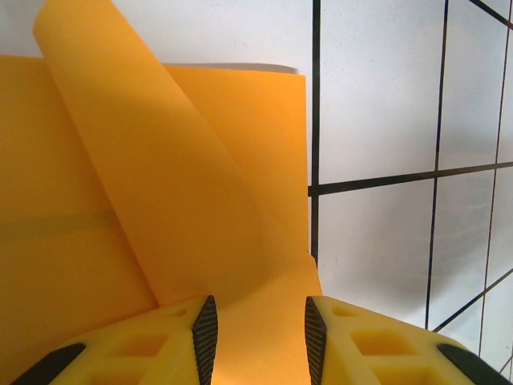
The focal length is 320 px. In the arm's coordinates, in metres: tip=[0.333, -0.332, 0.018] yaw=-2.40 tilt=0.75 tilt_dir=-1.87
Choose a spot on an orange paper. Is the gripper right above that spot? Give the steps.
Orange paper: at (160, 200)
Where the gripper would land: (249, 303)
Offset right in the picture ~ -0.028 m
Offset up in the picture ~ 0.035 m
Picture right, in the arm's axes = (cos(yaw), sin(yaw)) = (cos(-2.40), sin(-2.40)) = (-0.737, -0.675)
Picture up, in the arm's axes = (-sin(yaw), cos(yaw)) = (0.675, -0.737)
Move = offset right * picture right + offset up * picture up = -0.028 * (-0.737, -0.675) + 0.035 * (0.675, -0.737) = (0.044, -0.007) m
Target = tip + move = (0.333, -0.332) + (0.044, -0.007) = (0.377, -0.339) m
Distance to move = sqrt(0.044**2 + (-0.007)**2) = 0.045 m
Lined up (within 0.02 m)? 0.045 >= 0.02, so no
